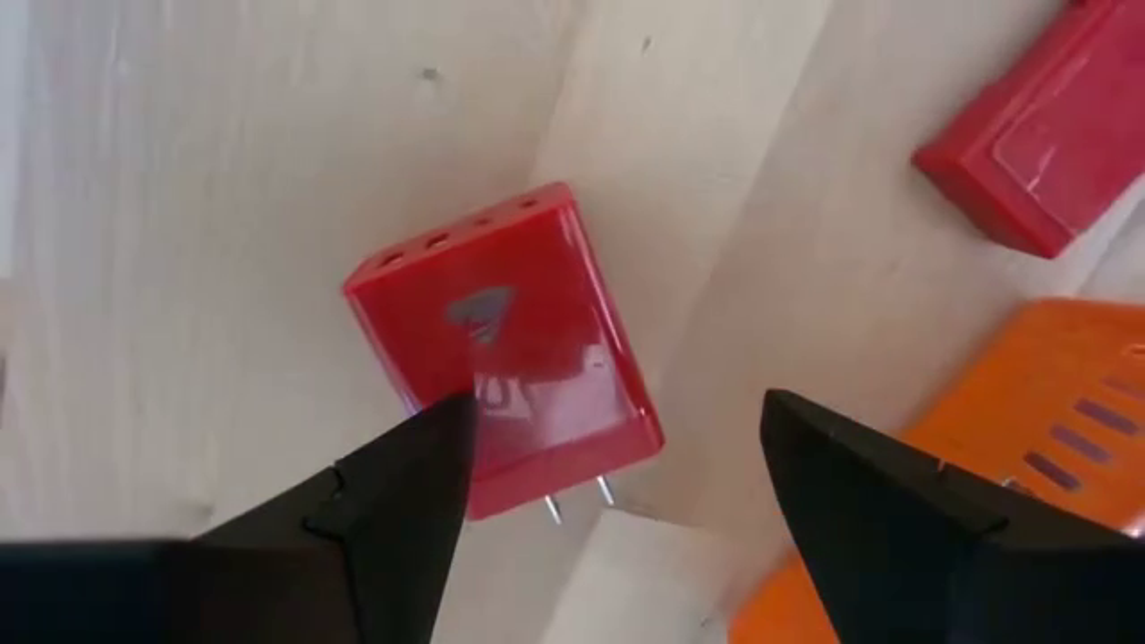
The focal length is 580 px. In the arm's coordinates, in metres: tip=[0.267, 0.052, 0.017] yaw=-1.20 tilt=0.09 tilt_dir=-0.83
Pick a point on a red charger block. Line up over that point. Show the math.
Red charger block: pixel (478, 301)
Going straight down, the gripper lands at: (625, 414)
Offset right in the picture ≈ -0.027 m
Offset up in the picture ≈ 0.022 m
Picture right, in the arm's axes = (cos(yaw), sin(yaw)) = (cos(-1.20), sin(-1.20)) = (0.362, -0.932)
Picture up, in the arm's axes = (-sin(yaw), cos(yaw)) = (0.932, 0.362)
Move = offset right × picture right + offset up × picture up = -0.027 × (0.362, -0.932) + 0.022 × (0.932, 0.362) = (0.011, 0.033) m
Target = tip + move = (0.267, 0.052) + (0.011, 0.033) = (0.278, 0.085) m
Length of the move = √(0.011² + 0.033²) = 0.035 m
Already lined up (within 0.02 m)? 0.035 ≥ 0.02, so no
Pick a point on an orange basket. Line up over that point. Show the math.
Orange basket: pixel (1034, 421)
Going straight down, the gripper lands at: (625, 414)
Offset right in the picture ≈ 0.096 m
Offset up in the picture ≈ -0.012 m
Picture right, in the arm's axes = (cos(yaw), sin(yaw)) = (cos(-1.20), sin(-1.20)) = (0.362, -0.932)
Picture up, in the arm's axes = (-sin(yaw), cos(yaw)) = (0.932, 0.362)
Move = offset right × picture right + offset up × picture up = 0.096 × (0.362, -0.932) + (-0.012) × (0.932, 0.362) = (0.024, -0.094) m
Target = tip + move = (0.267, 0.052) + (0.024, -0.094) = (0.291, -0.042) m
Length of the move = √(0.024² + (-0.094)²) = 0.097 m
Already lined up (within 0.02 m)? 0.097 ≥ 0.02, so no
